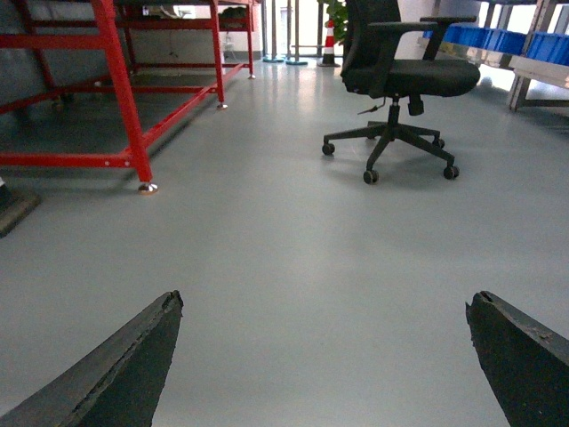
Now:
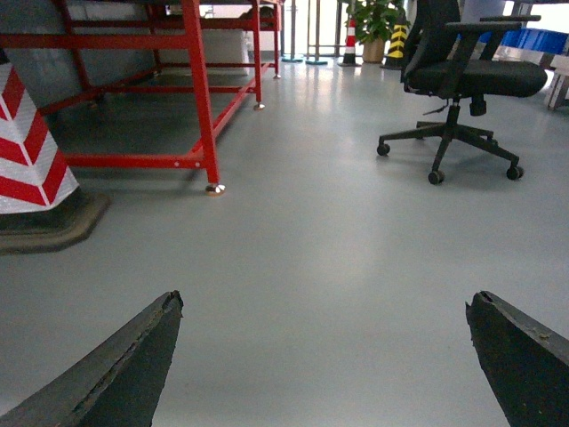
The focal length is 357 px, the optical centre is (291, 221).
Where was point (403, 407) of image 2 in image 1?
[257, 401]
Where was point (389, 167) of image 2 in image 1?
[331, 167]
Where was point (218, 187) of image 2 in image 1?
[150, 186]
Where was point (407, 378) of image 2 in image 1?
[271, 373]
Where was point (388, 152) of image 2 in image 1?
[334, 152]
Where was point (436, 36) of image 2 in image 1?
[368, 36]
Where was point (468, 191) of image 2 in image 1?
[401, 190]
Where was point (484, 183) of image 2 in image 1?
[420, 182]
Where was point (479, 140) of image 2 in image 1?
[418, 140]
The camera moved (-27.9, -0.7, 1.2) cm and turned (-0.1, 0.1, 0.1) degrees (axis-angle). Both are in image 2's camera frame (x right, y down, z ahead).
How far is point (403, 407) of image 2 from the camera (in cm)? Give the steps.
Match in image 1: (257, 401)
Lens distortion: small
Without the rotation = (257, 401) rotated by (0.1, -0.1, -0.1) degrees = (257, 400)
Disparity in x = 257 - 403 = -146 px
Pixels from centre = 257 - 291 = -34 px
Depth = (focal length · move right - pixels from centre · move ahead) / disparity = (357 · (-27.9) - (-34) · 1.2) / (-146) = (-9960.3 - (-40.8)) / (-146) = -9919.5 / (-146) = 67.9 cm
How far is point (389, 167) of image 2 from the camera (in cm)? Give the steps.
Match in image 1: (331, 167)
Lens distortion: small
Without the rotation = (331, 167) rotated by (0.1, -0.1, -0.1) degrees = (330, 166)
Disparity in x = 330 - 389 = -59 px
Pixels from centre = 330 - 291 = 39 px
Depth = (focal length · move right - pixels from centre · move ahead) / disparity = (357 · (-27.9) - 39 · 1.2) / (-59) = (-9960.3 - 46.8) / (-59) = -10007.1 / (-59) = 169.6 cm
